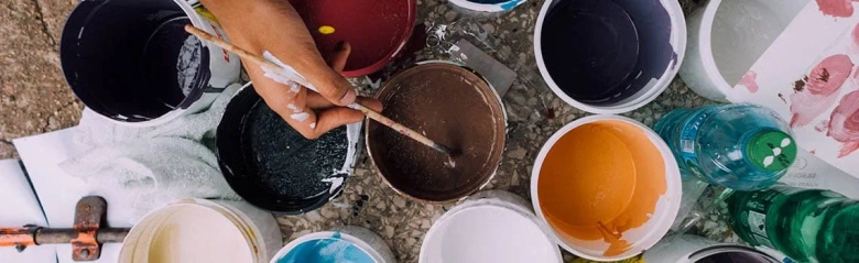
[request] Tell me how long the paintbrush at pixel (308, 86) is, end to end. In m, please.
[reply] Roughly 0.211 m.
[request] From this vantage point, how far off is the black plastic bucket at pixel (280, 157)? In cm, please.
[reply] 70.6 cm or so.
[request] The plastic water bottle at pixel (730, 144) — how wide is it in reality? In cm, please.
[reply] Roughly 6.7 cm.
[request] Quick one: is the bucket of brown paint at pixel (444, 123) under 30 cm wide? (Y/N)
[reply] Y.
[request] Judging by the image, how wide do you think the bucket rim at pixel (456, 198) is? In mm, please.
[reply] Looks like 124 mm.
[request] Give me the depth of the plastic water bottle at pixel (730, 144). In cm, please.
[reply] The plastic water bottle at pixel (730, 144) sits about 62.4 cm away.
